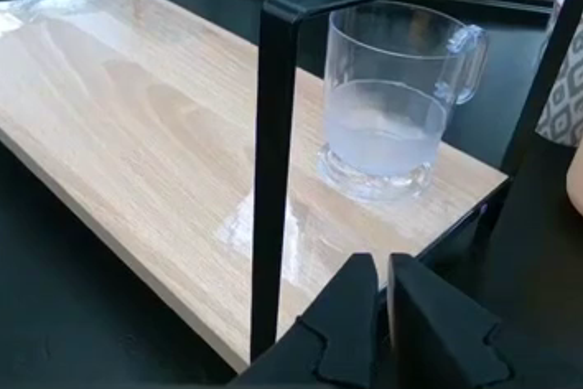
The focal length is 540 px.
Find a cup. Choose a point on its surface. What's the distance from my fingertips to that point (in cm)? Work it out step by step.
Where the fingertips would meet: pixel (383, 281), depth ≈ 11.0 cm
Cup: pixel (412, 60), depth ≈ 23.7 cm
Ahead = object depth − fingertip depth = 23.7 − 11.0 = 12.7 cm
Right of the fingertips ≈ 2.5 cm
Down from the fingertips ≈ -7.6 cm
Straight-line distance = √(ahead² + right² + down²) = √(12.7² + 2.5² + (-7.6)²) = 15.0 cm
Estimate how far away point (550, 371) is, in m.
0.060
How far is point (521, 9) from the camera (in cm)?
70.6
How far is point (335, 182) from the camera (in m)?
0.302
